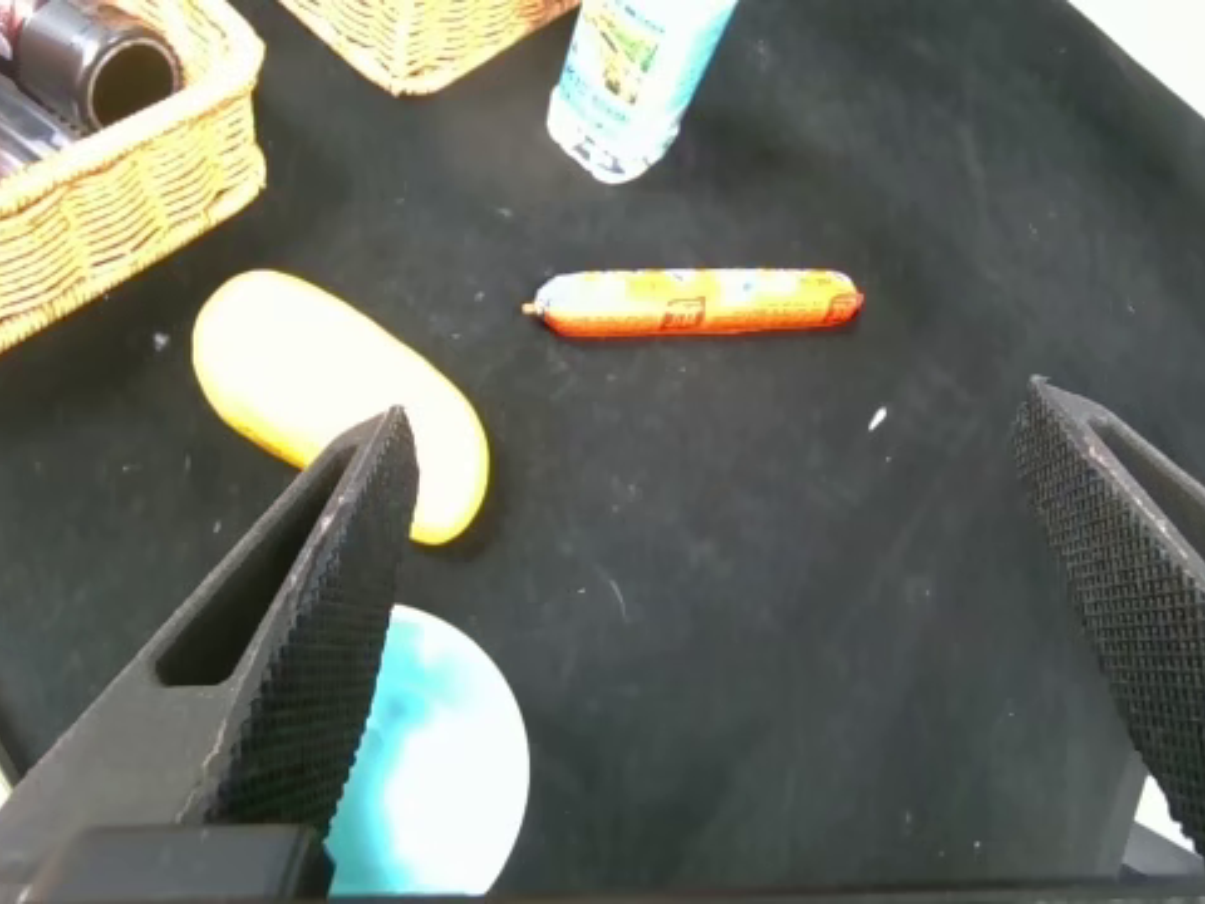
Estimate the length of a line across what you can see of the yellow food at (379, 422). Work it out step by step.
True size ≈ 11.4 cm
Edges: (202, 310), (485, 490)
Apparent size = √((485 − 202)² + (490 − 310)²) = 335 px
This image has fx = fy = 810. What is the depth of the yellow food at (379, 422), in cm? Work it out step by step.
Depth = focal length × true size / apparent size = 810 × 11.4 / 335 = 27.6 cm
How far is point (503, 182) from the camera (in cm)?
38.7
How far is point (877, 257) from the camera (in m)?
0.452
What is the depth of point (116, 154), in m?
0.260
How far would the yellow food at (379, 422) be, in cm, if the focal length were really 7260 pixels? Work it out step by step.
Depth = focal length × true size / apparent size = 7260 × 11.4 / 335 = 247.1 cm
